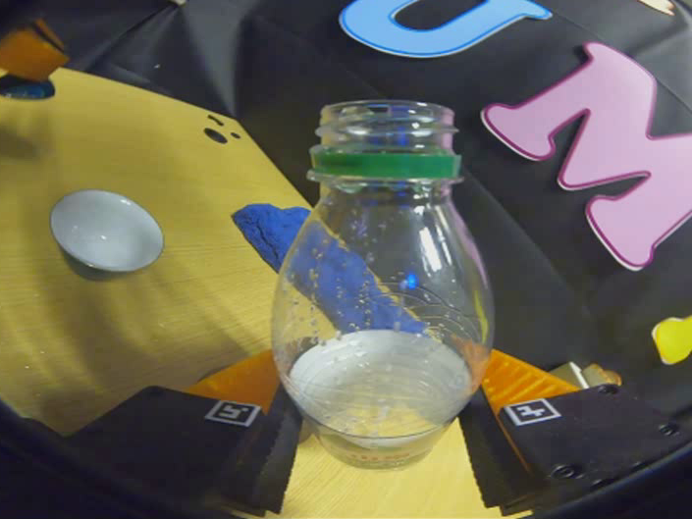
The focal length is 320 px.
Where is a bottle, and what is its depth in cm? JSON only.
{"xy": [384, 289], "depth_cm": 7.8}
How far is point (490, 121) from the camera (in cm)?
45.2
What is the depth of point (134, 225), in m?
0.214
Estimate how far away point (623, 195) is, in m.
0.370
